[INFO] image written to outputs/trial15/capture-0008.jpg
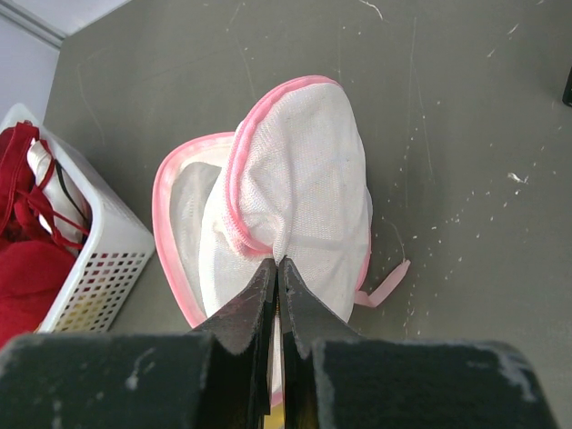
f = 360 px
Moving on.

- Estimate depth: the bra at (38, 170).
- 39.5 cm
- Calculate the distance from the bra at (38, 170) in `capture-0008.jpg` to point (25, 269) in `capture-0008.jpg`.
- 11.1 cm
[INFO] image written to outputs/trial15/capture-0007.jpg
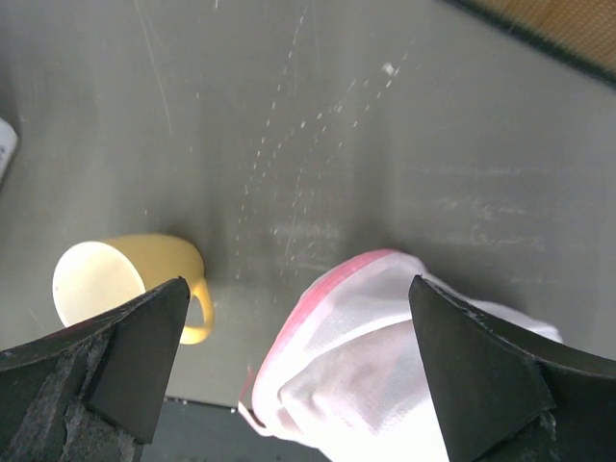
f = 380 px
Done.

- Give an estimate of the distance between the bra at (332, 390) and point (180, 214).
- 21.8 cm
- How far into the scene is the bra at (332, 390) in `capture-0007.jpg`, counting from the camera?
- 23.8 cm
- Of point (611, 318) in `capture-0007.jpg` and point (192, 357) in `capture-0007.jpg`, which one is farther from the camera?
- point (192, 357) in `capture-0007.jpg`
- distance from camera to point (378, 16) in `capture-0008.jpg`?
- 34.8 cm
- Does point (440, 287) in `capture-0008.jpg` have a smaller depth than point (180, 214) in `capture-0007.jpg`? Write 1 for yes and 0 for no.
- 1
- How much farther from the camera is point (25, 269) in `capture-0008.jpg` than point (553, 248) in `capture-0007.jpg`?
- 7.4 cm
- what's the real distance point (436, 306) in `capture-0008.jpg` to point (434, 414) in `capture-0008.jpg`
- 25.9 cm
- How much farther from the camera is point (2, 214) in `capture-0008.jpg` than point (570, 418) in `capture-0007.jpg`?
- 31.9 cm
